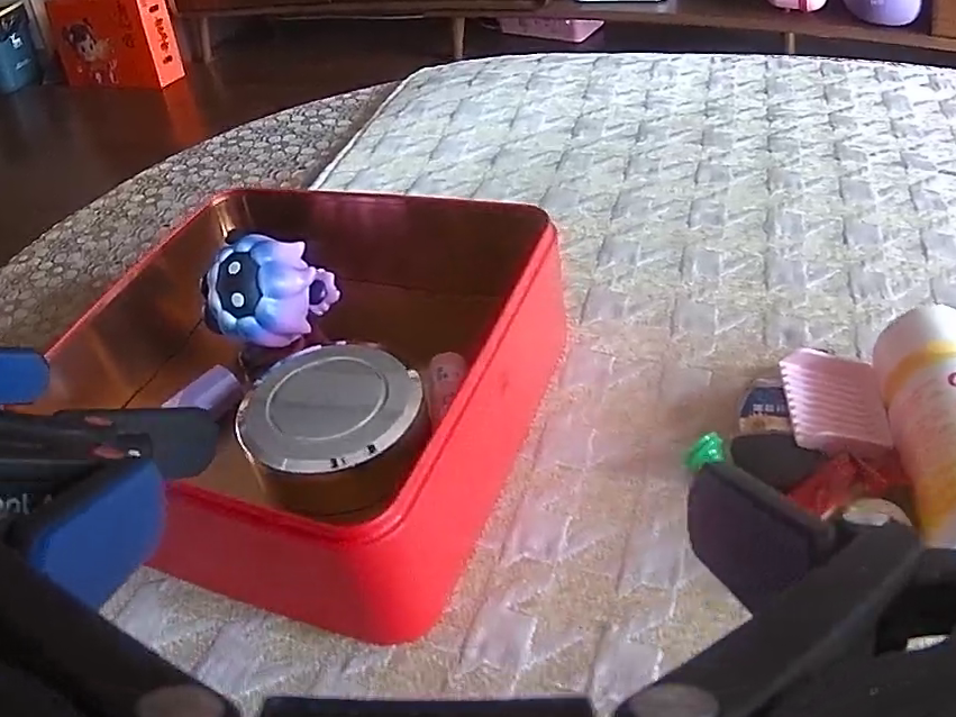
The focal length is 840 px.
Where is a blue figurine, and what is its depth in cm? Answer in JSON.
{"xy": [269, 295], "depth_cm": 36.5}
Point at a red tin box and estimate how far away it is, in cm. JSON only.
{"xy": [400, 582], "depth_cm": 24.4}
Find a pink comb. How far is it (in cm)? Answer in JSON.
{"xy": [830, 407], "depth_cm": 28.5}
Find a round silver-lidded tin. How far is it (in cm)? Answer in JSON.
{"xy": [327, 411], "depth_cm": 31.6}
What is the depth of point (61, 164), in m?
1.99
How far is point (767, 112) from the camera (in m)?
0.52
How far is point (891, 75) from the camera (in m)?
0.55
